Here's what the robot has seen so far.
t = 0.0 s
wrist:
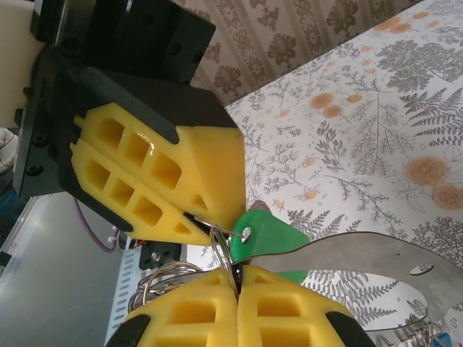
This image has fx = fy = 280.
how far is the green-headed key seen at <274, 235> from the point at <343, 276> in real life ~22.0 cm
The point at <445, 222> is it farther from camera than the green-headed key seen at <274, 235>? Yep
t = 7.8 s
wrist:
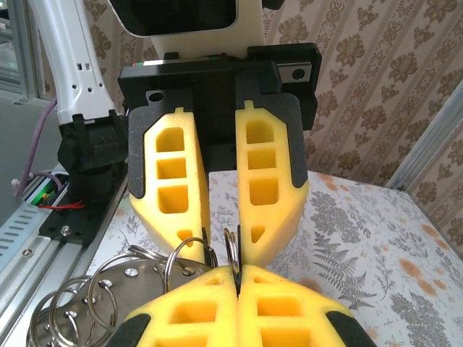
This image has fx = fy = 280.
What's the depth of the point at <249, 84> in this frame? ~12.3 cm
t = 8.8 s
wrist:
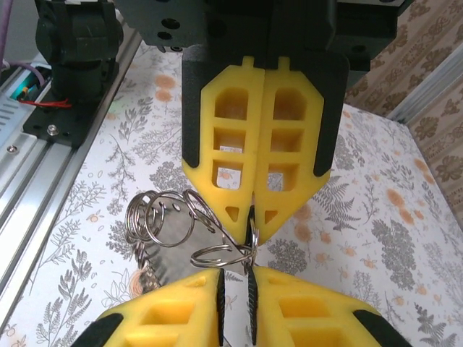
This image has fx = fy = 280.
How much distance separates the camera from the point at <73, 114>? ~39.1 cm
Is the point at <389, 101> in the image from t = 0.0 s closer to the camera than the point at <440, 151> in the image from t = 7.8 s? Yep
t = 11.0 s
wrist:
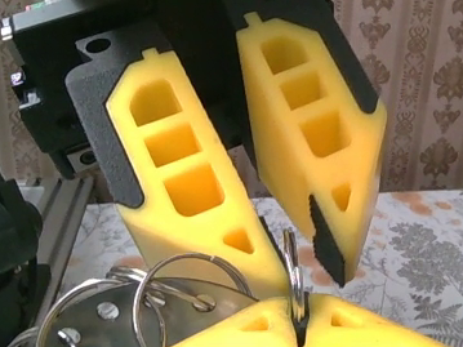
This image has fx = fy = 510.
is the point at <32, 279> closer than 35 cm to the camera Nope
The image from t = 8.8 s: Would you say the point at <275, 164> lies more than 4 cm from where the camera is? Yep
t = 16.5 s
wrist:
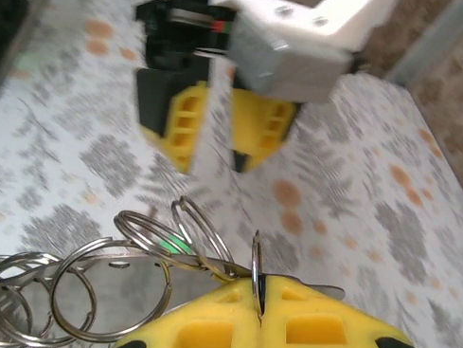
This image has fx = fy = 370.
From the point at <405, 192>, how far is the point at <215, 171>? ~31.8 cm
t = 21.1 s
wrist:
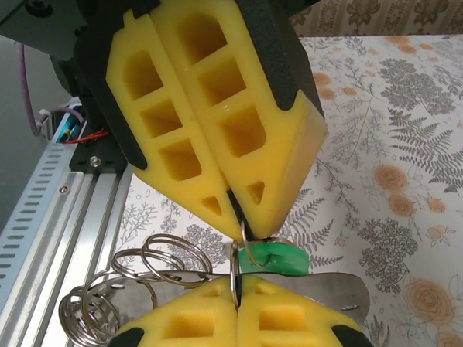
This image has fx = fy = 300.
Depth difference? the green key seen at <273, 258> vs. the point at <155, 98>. ~3.0 cm
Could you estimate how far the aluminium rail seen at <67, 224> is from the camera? ~33.9 cm
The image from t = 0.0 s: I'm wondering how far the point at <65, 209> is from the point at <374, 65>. ~74.2 cm
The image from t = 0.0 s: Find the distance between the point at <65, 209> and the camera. ~69.6 cm
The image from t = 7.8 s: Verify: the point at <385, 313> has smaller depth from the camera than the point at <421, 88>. Yep
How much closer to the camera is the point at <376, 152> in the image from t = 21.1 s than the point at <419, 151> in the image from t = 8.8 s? 31.5 cm
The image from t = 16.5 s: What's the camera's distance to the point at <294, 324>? ~7.2 cm
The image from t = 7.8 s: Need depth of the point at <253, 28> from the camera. ~12.3 cm
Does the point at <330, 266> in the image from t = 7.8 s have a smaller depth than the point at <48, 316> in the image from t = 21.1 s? Nope
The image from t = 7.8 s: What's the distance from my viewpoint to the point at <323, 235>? ~54.3 cm
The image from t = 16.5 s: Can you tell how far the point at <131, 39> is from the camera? ~50.9 cm
